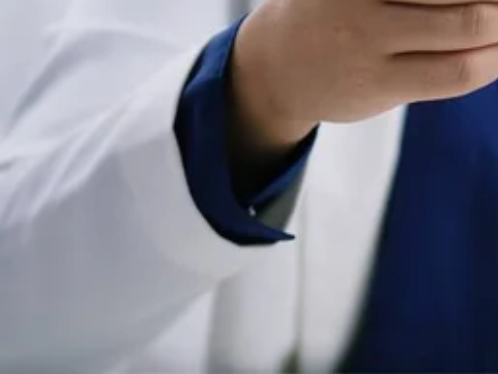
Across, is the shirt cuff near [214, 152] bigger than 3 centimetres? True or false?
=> true
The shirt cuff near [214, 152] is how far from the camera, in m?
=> It's 1.038 metres away.
